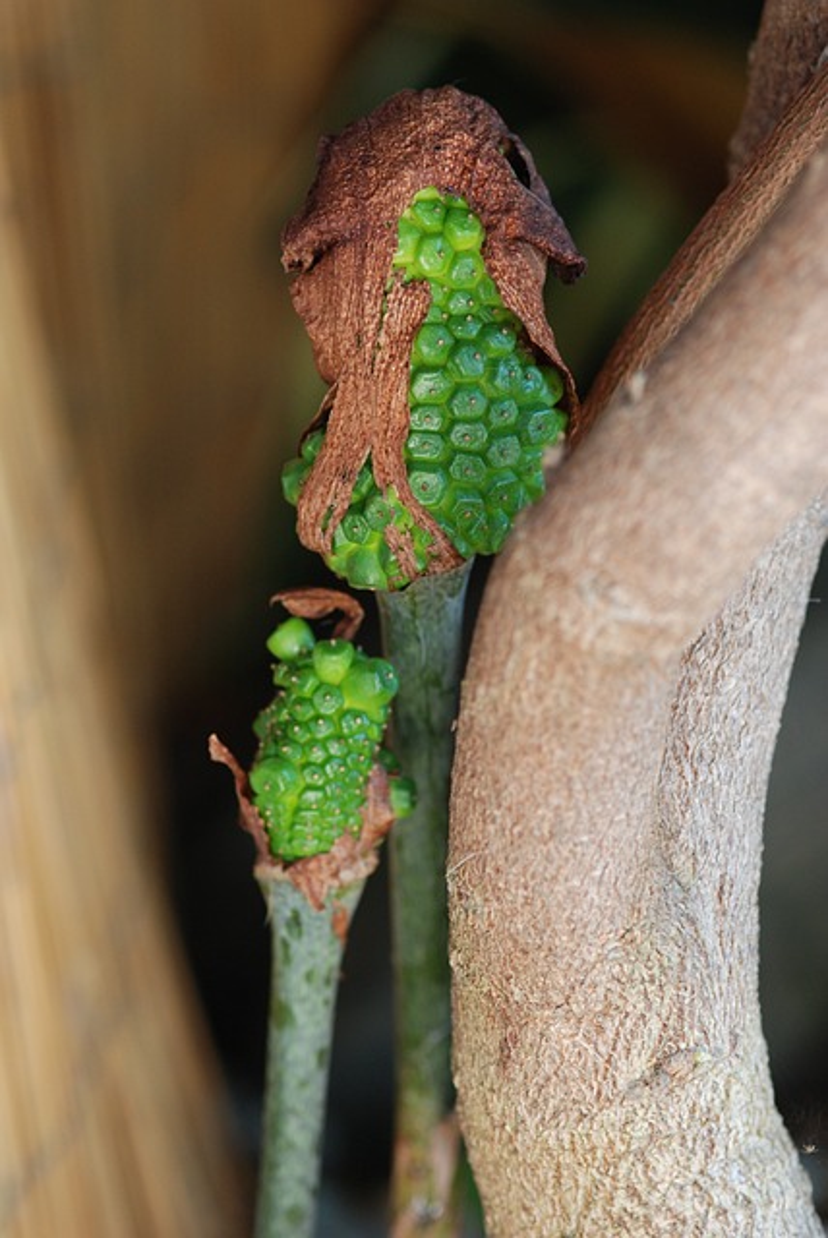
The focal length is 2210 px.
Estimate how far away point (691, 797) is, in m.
0.319
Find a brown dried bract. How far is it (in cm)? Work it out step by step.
Location: (395, 308)
Opposite edges: (325, 552), (461, 91)
Size in pixels = sqrt((461 - 325)**2 + (552 - 91)**2) = 481 px
True size ~ 6.5 cm
Depth = focal length * true size / size in pixels = 2210 * 6.5 / 481 = 29.9 cm
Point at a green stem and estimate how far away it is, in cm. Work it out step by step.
Location: (298, 1055)
Opposite edges: (283, 1237), (306, 900)
Size in pixels = sqrt((306 - 283)**2 + (1237 - 900)**2) = 338 px
True size ~ 5.5 cm
Depth = focal length * true size / size in pixels = 2210 * 5.5 / 338 = 36.0 cm
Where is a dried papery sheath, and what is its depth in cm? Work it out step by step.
Location: (424, 339)
Opposite edges: (405, 583), (443, 88)
Size in pixels = sqrt((443 - 405)**2 + (583 - 88)**2) = 496 px
True size ~ 6.8 cm
Depth = focal length * true size / size in pixels = 2210 * 6.8 / 496 = 30.3 cm
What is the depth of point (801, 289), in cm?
25.0
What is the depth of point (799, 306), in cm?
25.0
